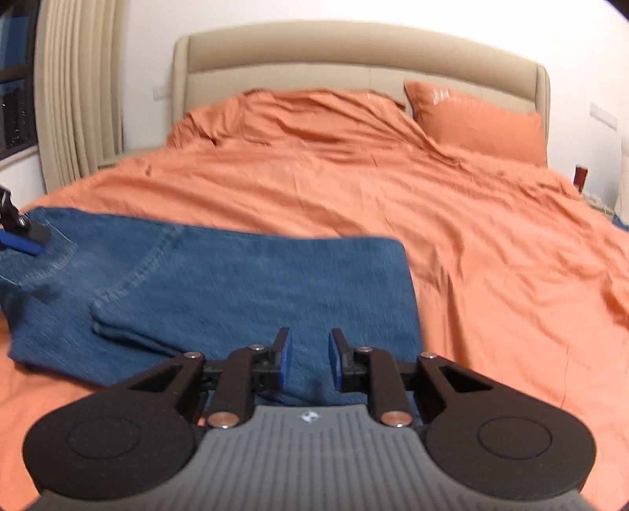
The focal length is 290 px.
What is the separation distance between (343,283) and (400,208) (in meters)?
0.24

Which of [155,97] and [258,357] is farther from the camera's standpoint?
[155,97]

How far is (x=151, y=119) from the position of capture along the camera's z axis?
1.39 meters

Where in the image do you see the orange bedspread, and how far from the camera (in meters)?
(491, 251), 0.340 meters

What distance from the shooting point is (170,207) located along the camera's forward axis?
42.7 cm

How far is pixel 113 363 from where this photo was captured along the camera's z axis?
16.2 centimetres

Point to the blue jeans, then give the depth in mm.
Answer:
[251, 283], 265 mm

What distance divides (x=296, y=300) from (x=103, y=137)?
66.73 inches

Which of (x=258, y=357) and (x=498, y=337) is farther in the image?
(x=498, y=337)

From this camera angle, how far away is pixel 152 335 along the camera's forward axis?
188 millimetres

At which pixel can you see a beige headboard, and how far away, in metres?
[354, 59], 1.061 metres

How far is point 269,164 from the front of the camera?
646 millimetres

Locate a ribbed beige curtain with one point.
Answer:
(74, 98)

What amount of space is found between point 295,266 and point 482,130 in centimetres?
103.2

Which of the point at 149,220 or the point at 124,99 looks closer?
the point at 149,220

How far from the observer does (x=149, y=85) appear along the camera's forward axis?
1274 mm

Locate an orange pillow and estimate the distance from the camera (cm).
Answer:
(480, 122), 90.3 cm

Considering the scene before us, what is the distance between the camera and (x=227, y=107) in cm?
98.8

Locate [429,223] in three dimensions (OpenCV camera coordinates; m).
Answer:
(0.167, -0.062, 0.402)

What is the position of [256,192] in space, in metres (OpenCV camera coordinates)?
(-0.098, -0.127, 0.492)

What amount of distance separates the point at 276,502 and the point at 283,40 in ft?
4.83

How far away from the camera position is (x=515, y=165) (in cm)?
81.4
